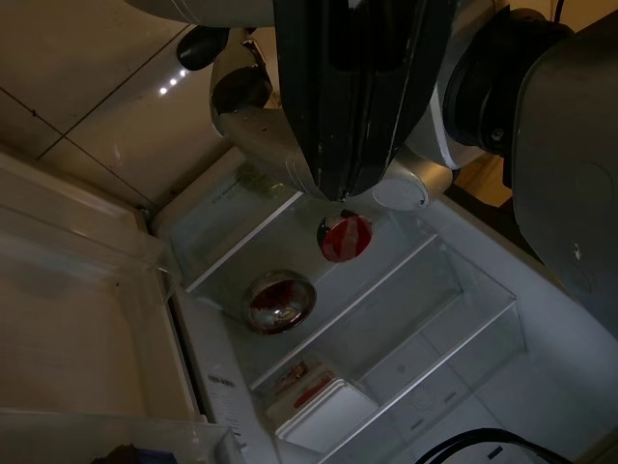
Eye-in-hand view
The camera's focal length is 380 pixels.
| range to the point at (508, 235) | 0.510 meters |
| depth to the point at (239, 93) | 0.586 meters |
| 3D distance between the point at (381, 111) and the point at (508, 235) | 0.505 meters |
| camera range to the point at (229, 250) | 0.759 meters |
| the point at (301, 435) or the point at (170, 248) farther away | the point at (170, 248) |
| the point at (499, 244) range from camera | 0.510 meters |
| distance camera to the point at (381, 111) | 0.073 meters |
